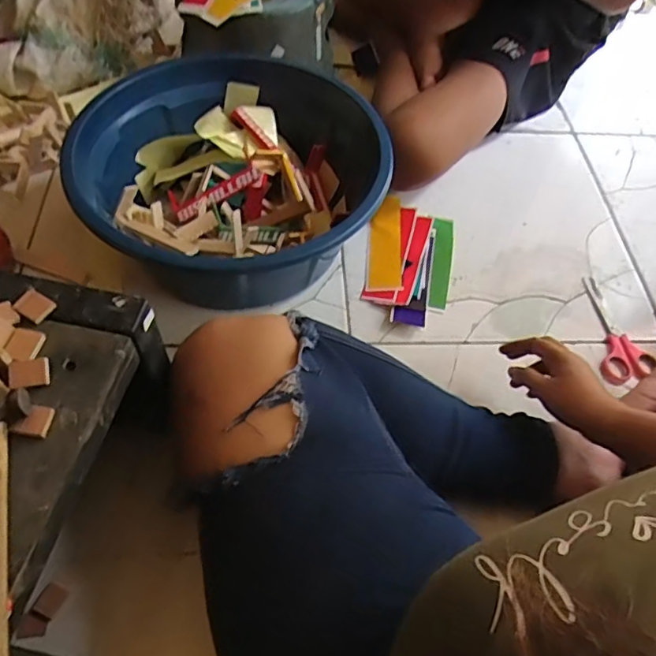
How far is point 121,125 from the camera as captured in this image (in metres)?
0.678

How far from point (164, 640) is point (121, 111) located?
1.862 feet

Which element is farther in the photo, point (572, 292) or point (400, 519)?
point (572, 292)

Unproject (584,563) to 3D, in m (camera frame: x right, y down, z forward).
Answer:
(0.087, 0.079, 0.188)

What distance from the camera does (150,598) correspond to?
1.632 ft

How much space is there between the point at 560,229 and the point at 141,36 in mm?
757

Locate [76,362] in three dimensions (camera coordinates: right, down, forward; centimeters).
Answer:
(-17.8, 2.4, 39.5)

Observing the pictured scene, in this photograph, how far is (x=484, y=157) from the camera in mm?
845

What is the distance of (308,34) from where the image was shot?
77.5 cm

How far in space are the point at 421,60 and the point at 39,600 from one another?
2.902 ft

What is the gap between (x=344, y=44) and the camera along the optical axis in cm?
100.3

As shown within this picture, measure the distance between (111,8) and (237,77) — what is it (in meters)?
0.321

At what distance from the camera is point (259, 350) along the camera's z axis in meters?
0.472

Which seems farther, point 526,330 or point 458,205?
point 458,205

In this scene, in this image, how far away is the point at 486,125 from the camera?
0.861m

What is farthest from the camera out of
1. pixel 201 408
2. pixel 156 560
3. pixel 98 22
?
pixel 98 22

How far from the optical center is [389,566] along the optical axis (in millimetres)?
393

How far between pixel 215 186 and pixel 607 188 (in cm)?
60.0

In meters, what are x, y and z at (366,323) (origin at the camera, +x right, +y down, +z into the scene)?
(0.046, -0.005, 0.673)

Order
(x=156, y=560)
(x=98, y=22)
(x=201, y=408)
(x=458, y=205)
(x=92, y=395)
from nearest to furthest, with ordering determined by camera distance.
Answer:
(x=92, y=395) < (x=201, y=408) < (x=156, y=560) < (x=458, y=205) < (x=98, y=22)

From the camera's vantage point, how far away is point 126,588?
0.501m

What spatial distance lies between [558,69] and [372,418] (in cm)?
76.4
